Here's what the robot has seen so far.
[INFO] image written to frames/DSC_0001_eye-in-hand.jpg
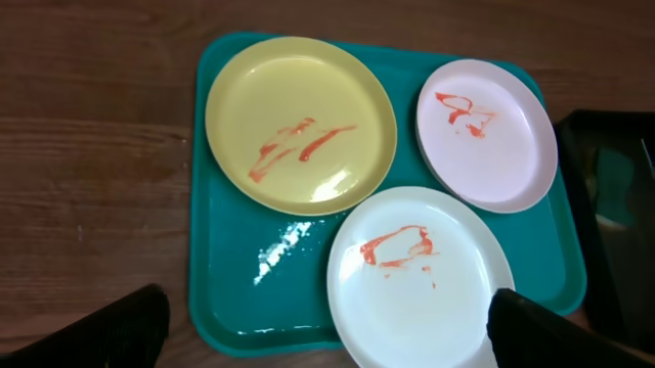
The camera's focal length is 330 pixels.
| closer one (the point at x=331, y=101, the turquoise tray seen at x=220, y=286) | the turquoise tray seen at x=220, y=286 |
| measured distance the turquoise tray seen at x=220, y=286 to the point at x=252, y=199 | 0.08 m |
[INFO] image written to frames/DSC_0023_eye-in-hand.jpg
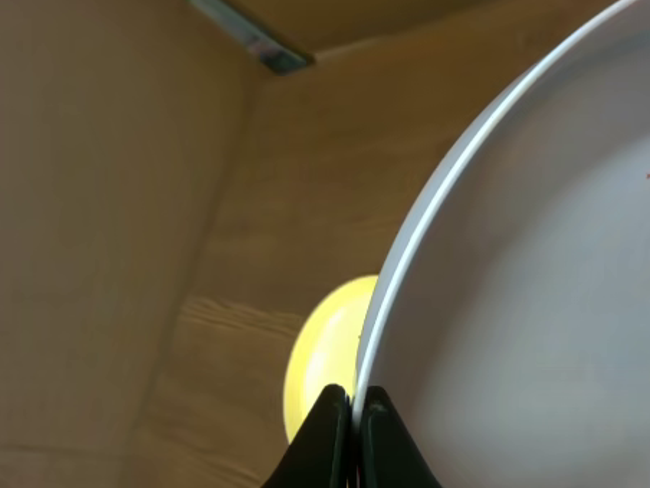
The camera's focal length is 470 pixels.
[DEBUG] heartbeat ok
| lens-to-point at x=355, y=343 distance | 0.44 m |
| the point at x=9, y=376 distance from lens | 0.57 m |
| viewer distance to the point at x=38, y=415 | 0.59 m |
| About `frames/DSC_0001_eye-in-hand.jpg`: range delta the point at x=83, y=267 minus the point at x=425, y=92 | -0.11 m |
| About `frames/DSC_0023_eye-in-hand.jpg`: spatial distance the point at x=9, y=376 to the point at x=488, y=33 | 0.67 m |
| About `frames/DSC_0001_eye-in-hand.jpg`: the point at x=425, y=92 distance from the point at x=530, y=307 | 0.33 m |
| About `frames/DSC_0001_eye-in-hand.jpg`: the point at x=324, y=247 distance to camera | 0.31 m |
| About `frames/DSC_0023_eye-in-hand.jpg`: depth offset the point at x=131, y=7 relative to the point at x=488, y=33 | 0.18 m |
